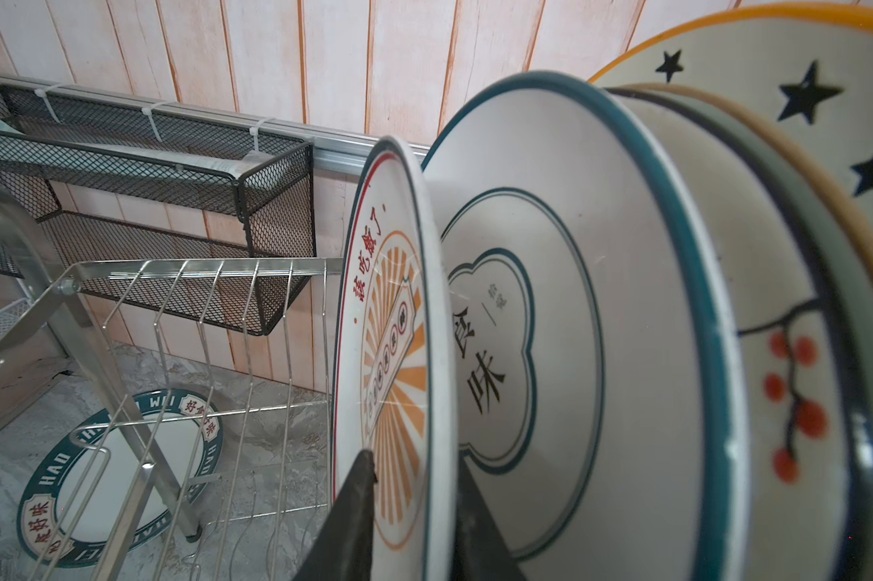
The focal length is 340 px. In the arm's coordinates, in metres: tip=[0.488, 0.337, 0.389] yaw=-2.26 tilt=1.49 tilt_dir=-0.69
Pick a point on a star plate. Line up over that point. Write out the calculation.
Star plate: pixel (783, 84)
Spot straight below the gripper: (413, 467)
Offset right in the picture ≈ 0.101 m
Offset up in the picture ≈ 0.057 m
Picture right, in the arm's axes = (cos(yaw), sin(yaw)) = (cos(-2.26), sin(-2.26)) = (-0.636, -0.772)
Picture up, in the arm's axes = (-sin(yaw), cos(yaw)) = (0.772, -0.636)
Move = offset right × picture right + offset up × picture up = 0.101 × (-0.636, -0.772) + 0.057 × (0.772, -0.636) = (-0.020, -0.114) m
Target = tip + move = (0.488, 0.337) + (-0.020, -0.114) = (0.468, 0.223) m
Length of the move = √((-0.020)² + (-0.114)²) = 0.116 m
Already lined up (within 0.02 m)? 0.116 ≥ 0.02, so no
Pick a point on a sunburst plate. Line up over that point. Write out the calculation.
Sunburst plate: pixel (392, 344)
Spot straight below the gripper: (413, 467)
Offset right in the picture ≈ -0.009 m
Offset up in the picture ≈ 0.047 m
Picture right, in the arm's axes = (cos(yaw), sin(yaw)) = (cos(-2.26), sin(-2.26)) = (-0.636, -0.772)
Picture up, in the arm's axes = (-sin(yaw), cos(yaw)) = (0.772, -0.636)
Move = offset right × picture right + offset up × picture up = -0.009 × (-0.636, -0.772) + 0.047 × (0.772, -0.636) = (0.042, -0.023) m
Target = tip + move = (0.488, 0.337) + (0.042, -0.023) = (0.530, 0.314) m
Length of the move = √(0.042² + (-0.023)²) = 0.048 m
Already lined up (within 0.02 m)? 0.048 ≥ 0.02, so no
